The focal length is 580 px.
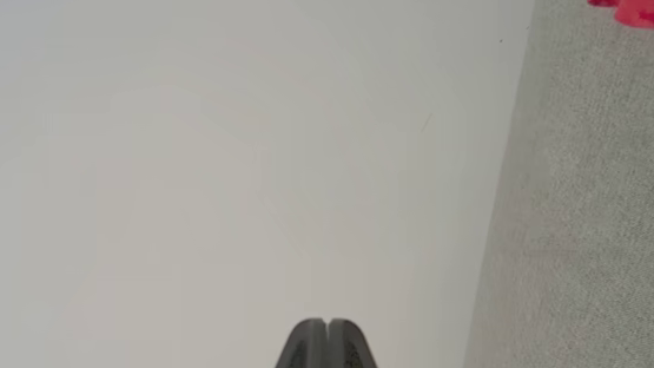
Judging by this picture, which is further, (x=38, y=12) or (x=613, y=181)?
(x=38, y=12)

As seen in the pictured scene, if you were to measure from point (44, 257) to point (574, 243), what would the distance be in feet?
1.870

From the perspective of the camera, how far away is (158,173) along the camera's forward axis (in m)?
0.638

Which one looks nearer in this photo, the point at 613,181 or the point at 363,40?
the point at 613,181

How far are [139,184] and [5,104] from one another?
0.487ft

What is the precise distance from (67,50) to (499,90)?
0.437m

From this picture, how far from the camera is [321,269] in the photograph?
0.672 metres

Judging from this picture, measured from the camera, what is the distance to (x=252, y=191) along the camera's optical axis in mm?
645

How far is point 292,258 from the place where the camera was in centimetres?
66.7

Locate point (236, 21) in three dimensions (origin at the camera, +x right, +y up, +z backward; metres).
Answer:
(-0.089, 0.155, -0.597)

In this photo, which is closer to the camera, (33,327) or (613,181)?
(613,181)

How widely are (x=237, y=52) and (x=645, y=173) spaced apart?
46.5cm

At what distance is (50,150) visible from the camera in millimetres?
625

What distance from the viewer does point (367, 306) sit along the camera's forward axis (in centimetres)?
68.9

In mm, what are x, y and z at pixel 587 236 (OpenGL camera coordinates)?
(107, -22, -239)

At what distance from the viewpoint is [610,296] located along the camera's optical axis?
0.216 metres

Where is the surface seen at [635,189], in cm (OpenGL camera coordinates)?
(10.9, -0.2, -20.8)

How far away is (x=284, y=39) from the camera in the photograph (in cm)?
60.1

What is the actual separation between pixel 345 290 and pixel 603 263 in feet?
1.564

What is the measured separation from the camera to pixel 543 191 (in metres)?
0.290

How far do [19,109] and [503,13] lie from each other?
0.490 m
